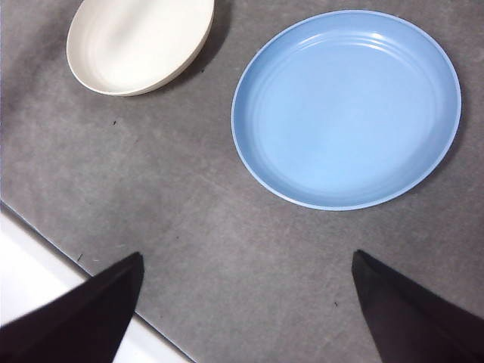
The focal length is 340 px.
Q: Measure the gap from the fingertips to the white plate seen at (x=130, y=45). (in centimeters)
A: 39.6
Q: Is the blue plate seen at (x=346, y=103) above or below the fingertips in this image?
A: above
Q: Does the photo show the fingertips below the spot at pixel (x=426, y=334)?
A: no
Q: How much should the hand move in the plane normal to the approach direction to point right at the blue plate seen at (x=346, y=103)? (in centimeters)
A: 9.4 right, 2.2 up
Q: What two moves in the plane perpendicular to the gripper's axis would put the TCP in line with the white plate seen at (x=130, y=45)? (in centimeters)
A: 14.8 left, 7.4 up
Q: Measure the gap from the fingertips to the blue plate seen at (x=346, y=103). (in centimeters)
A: 24.8
